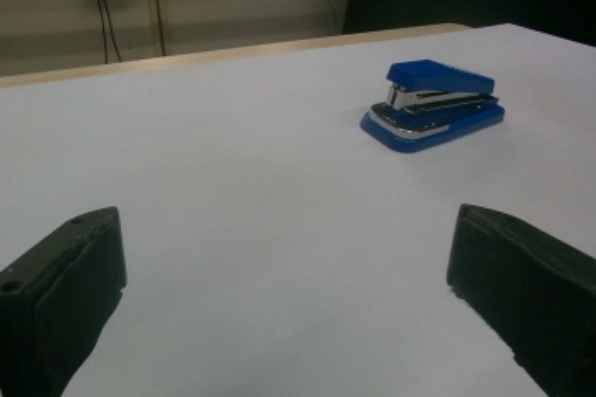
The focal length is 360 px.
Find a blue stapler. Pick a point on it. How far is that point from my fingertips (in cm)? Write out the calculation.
Where the fingertips would meet: pixel (282, 219), depth ~ 11.2 cm
Blue stapler: pixel (441, 105), depth ~ 29.1 cm
Forward = object depth - fingertip depth = 29.1 - 11.2 = 17.9 cm
Right of the fingertips ~ 14.7 cm
Down from the fingertips ~ -8.3 cm
Distance = sqrt(forward**2 + right**2 + down**2) = sqrt(17.9**2 + 14.7**2 + (-8.3)**2) = 24.6 cm
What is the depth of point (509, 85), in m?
0.394
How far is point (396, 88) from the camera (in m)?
0.275
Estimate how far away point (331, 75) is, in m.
0.398
